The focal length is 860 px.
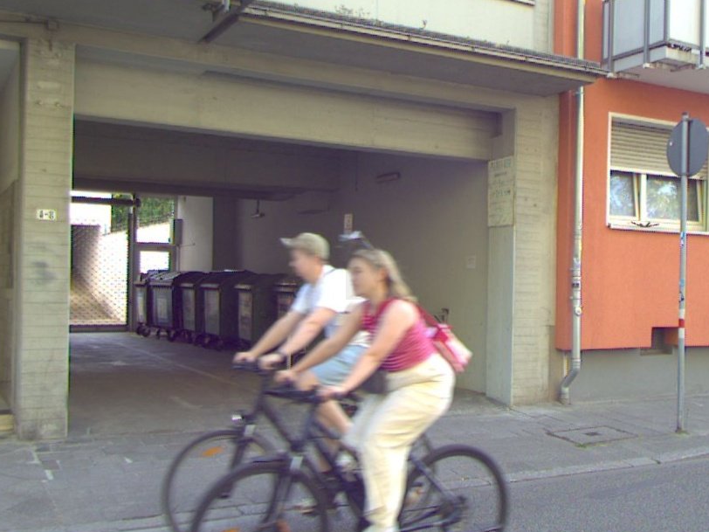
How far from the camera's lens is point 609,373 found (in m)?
10.7

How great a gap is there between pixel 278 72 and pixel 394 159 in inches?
165

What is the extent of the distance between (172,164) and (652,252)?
723 centimetres

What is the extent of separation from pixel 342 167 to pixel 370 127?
4.63m

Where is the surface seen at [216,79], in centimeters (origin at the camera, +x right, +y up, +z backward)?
(-139, 184, -896)

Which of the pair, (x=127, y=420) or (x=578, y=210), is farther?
(x=578, y=210)

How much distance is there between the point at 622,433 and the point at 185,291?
1112 cm

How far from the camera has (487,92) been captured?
385 inches

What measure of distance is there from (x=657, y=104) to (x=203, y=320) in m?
9.57

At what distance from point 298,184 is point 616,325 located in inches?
262

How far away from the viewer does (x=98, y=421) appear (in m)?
8.18

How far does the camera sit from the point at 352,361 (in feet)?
15.0

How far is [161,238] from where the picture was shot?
21991mm

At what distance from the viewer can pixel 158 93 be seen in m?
8.73

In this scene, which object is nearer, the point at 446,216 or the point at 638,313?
the point at 638,313

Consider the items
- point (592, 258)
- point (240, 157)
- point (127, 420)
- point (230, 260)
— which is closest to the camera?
point (127, 420)

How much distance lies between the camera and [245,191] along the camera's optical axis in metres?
16.7

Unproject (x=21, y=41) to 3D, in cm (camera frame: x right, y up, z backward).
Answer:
(-286, 186, -769)

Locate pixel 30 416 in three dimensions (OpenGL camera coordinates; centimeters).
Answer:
(-281, -126, -770)

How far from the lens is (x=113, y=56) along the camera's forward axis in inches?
335

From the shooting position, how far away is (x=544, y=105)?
33.2 feet

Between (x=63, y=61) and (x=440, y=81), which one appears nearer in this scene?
(x=63, y=61)

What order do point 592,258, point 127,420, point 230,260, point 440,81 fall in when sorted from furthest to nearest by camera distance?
1. point 230,260
2. point 592,258
3. point 440,81
4. point 127,420
